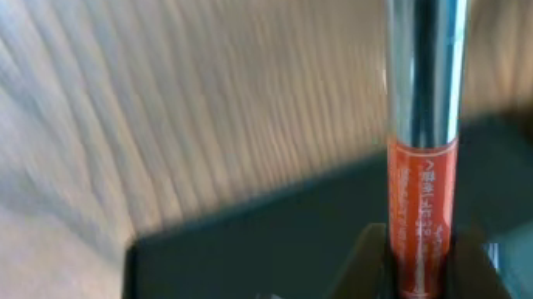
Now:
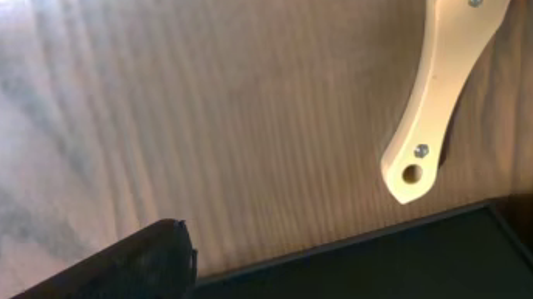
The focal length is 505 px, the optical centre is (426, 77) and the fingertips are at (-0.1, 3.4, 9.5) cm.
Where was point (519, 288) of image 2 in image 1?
out of view
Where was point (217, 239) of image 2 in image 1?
[209, 172]
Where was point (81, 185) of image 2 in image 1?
[39, 127]
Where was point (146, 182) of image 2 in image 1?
[121, 118]
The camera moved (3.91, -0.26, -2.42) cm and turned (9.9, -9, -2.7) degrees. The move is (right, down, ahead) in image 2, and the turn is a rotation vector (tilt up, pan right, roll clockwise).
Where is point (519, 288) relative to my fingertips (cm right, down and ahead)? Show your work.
In image 1: out of view, so can't triangulate
Depth: about 21.9 cm
Right of the camera: about 4.1 cm
Down from the camera: about 9.3 cm
Offset = (right, down, depth) - fingertips = (4.1, 9.3, 21.9) - (-0.1, 3.4, 9.5) = (4.2, 5.9, 12.4) cm
Is that point where the fingertips would close? no
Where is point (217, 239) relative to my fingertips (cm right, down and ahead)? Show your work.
In image 1: (209, 172)
Lens distortion: small
Corrected for the turn = (209, 172) rotated by (-9.9, 9, 2.7) degrees = (284, 250)
Disparity in x = 284 - 217 = 67 px
Pixels from centre = 284 - 426 = -142 px
Depth = (focal length * move right - pixels from centre * move ahead) / disparity = (505 * 3.91 - (-142) * (-2.42)) / 67 = (1974.55 - 343.64) / 67 = 1630.91 / 67 = 24.3 cm
Right of the camera = (x - centre x) * depth / focal length = (217 - 426) * 24.3 / 505 = -10.1 cm
Down from the camera = (y - centre y) * depth / focal length = (239 - 77) * 24.3 / 505 = 7.8 cm
Offset = (right, down, depth) - fingertips = (-10.1, 7.8, 24.3) - (-0.1, 3.4, 9.5) = (-10.0, 4.4, 14.8) cm
Is that point where the fingertips would close? no
